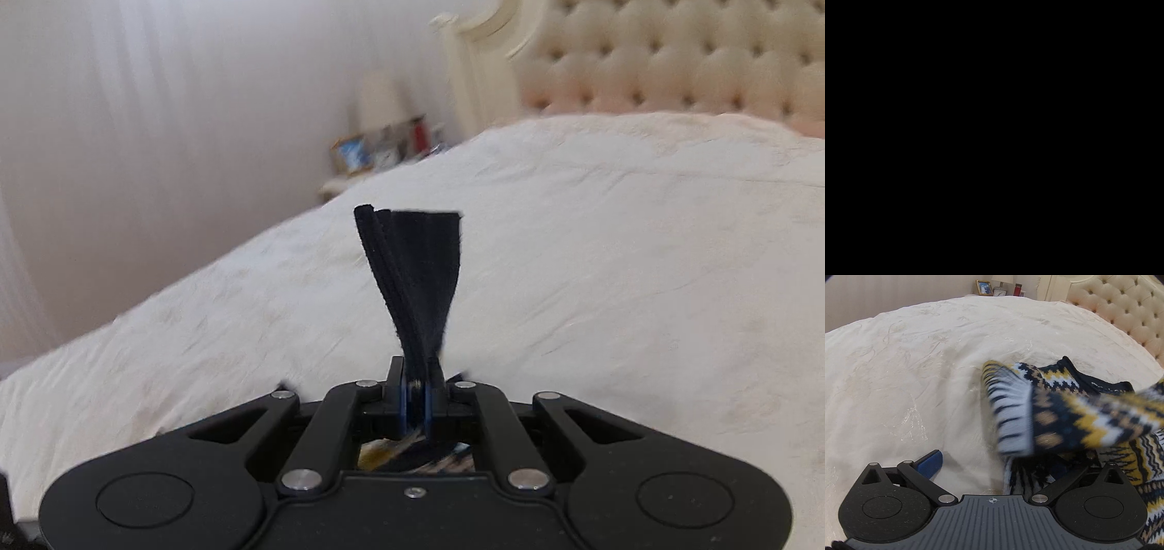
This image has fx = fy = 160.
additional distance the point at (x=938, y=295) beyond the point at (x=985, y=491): 29.3 inches
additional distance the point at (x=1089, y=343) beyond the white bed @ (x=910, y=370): 8.4 inches
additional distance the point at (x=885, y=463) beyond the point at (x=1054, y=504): 1.9 inches
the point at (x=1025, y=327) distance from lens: 13.0 inches
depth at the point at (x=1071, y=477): 2.9 inches
